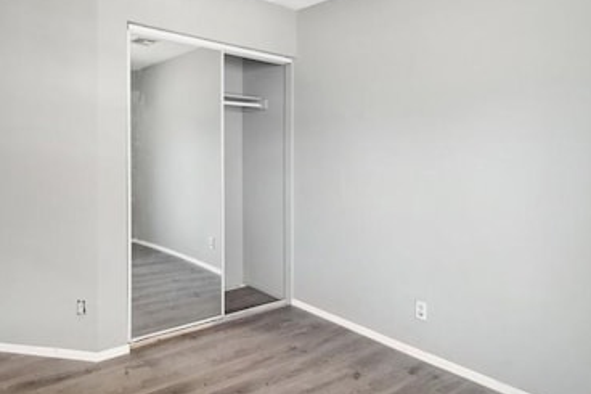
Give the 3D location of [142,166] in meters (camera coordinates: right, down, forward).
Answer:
(-1.20, -0.24, 2.90)

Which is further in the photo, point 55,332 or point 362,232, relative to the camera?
point 362,232

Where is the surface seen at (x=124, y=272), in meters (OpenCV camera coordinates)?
(-1.16, 0.50, 2.56)

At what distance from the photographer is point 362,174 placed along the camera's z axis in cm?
320

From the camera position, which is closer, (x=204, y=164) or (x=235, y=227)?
(x=204, y=164)

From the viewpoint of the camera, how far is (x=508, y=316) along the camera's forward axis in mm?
2663

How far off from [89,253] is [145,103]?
121cm

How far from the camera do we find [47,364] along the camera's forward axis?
237 centimetres

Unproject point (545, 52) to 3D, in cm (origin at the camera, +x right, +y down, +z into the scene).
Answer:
(131, -81, 240)

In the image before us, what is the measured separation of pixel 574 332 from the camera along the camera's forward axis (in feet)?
8.12

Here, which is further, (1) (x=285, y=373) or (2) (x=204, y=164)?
(2) (x=204, y=164)

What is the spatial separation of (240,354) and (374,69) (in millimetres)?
2242

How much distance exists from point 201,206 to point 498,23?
2374 millimetres

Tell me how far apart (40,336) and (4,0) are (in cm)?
224

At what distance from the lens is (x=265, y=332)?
317cm

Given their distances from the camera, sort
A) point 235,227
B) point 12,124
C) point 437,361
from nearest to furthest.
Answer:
point 12,124
point 437,361
point 235,227

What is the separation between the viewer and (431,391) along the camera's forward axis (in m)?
2.64

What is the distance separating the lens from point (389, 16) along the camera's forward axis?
2927mm

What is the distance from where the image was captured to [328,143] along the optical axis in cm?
337

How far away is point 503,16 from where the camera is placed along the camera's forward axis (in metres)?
2.50

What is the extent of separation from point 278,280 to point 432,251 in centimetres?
145

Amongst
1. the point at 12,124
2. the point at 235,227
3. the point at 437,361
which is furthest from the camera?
the point at 235,227

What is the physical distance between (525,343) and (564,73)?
149cm
